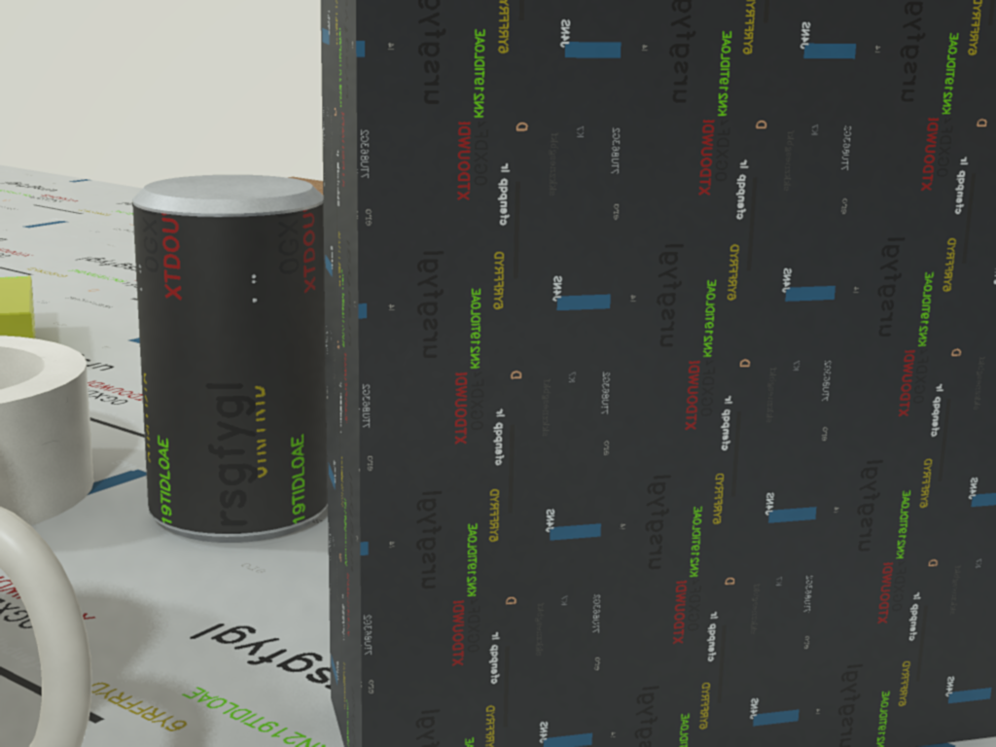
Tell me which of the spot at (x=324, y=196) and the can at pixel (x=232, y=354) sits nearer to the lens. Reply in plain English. It's the spot at (x=324, y=196).
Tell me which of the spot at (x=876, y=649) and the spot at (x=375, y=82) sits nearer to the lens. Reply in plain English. It's the spot at (x=375, y=82).
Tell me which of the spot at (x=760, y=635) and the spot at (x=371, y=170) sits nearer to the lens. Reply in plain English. It's the spot at (x=371, y=170).
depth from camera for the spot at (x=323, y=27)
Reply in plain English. 13.6 inches from the camera.
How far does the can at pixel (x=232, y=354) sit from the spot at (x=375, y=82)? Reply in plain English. Looks like 8.0 inches.
